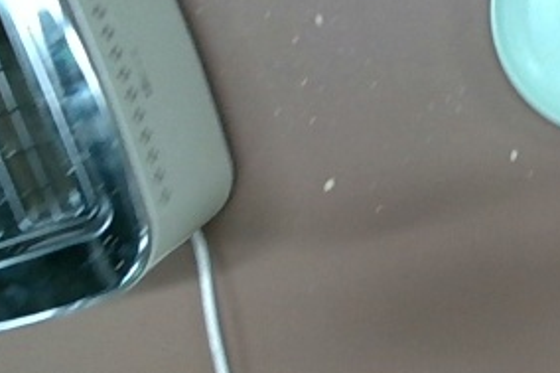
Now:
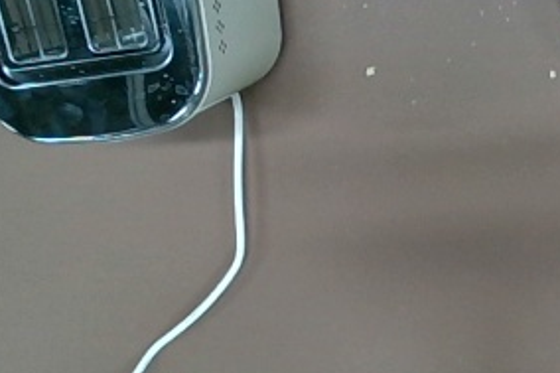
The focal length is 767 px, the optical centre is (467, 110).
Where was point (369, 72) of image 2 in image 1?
[328, 185]
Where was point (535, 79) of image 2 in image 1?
[497, 164]
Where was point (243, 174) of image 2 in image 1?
[217, 312]
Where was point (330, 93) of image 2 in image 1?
[292, 214]
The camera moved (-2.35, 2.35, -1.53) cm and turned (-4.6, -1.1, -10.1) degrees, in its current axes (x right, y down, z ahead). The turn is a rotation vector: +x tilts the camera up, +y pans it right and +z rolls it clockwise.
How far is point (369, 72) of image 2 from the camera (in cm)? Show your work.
Match in image 1: (328, 185)
Lens distortion: small
With the camera's turn undone = (328, 185) rotated by (4.6, 1.1, 10.1) degrees = (338, 99)
Shift in x = 338 − 369 = -31 px
Pixels from centre = 338 − 467 = -129 px
Depth = (focal length × move right − pixels from centre × move ahead) ÷ shift = (767 × (-2.35) − (-129) × (-1.53)) ÷ (-31) = (-1802.45 − 197.37) ÷ (-31) = -1999.82 ÷ (-31) = 64.5 cm
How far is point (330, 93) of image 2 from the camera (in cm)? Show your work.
Match in image 1: (292, 214)
Lens distortion: small
With the camera's turn undone = (292, 214) rotated by (4.6, 1.1, 10.1) degrees = (298, 121)
Shift in x = 298 − 330 = -32 px
Pixels from centre = 298 − 467 = -169 px
Depth = (focal length × move right − pixels from centre × move ahead) ÷ shift = (767 × (-2.35) − (-169) × (-1.53)) ÷ (-32) = (-1802.45 − 258.57) ÷ (-32) = -2061.02 ÷ (-32) = 64.4 cm
